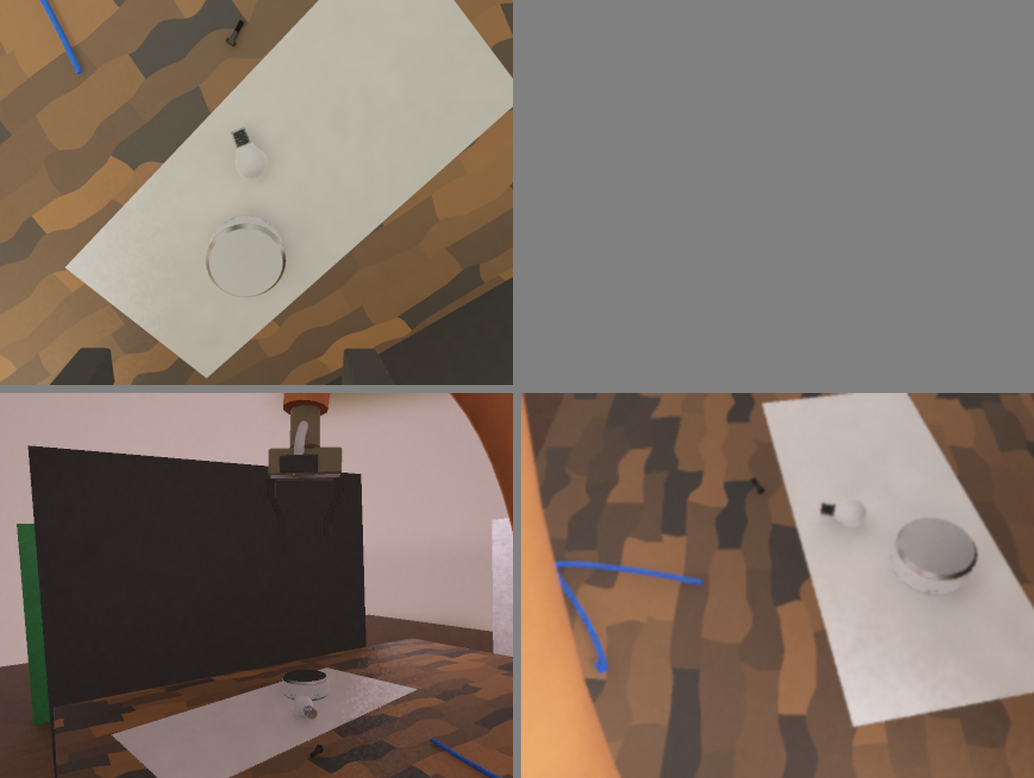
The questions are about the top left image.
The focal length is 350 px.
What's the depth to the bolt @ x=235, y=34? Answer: Maybe 13 inches.
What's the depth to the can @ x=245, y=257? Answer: Maybe 14 inches.
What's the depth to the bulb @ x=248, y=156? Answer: Maybe 13 inches.
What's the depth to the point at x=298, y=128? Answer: Maybe 14 inches.
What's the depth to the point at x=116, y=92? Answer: Maybe 14 inches.
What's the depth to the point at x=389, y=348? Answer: Maybe 27 inches.
